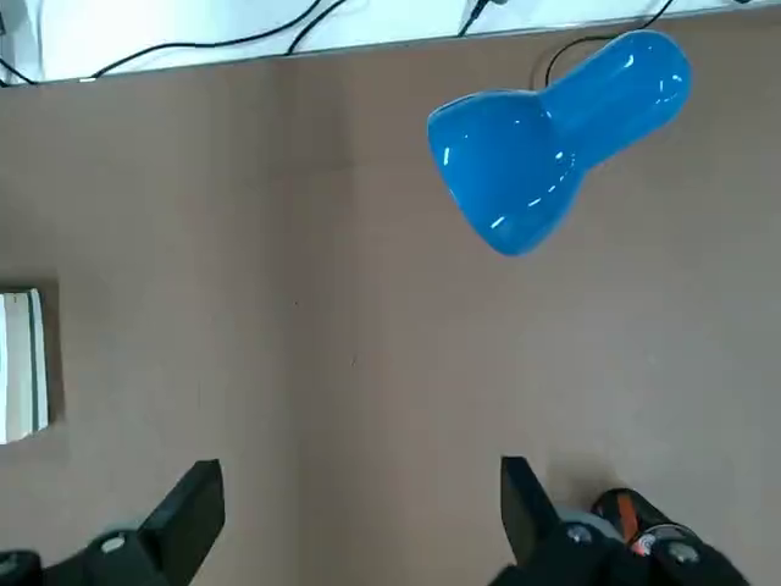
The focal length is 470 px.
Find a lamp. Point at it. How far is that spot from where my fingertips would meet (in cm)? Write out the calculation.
Where the fingertips would meet: at (366, 460), depth ≈ 15.6 cm
Lamp: at (514, 151), depth ≈ 26.4 cm
Forward = object depth - fingertip depth = 26.4 - 15.6 = 10.8 cm
Right of the fingertips ≈ 7.7 cm
Down from the fingertips ≈ -13.5 cm
Distance = sqrt(forward^2 + right^2 + down^2) = sqrt(10.8^2 + 7.7^2 + (-13.5)^2) = 18.9 cm
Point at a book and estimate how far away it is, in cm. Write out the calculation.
Position in the image: (22, 348)
Edge pixels: (24, 289), (24, 437)
Apparent size = 437 - 289 = 148 px
True size ≈ 17.1 cm
Distance = focal length * true size / apparent size = 470 * 17.1 / 148 = 54.3 cm
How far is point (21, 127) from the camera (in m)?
0.57
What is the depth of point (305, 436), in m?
0.58
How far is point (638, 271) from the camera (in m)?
0.57
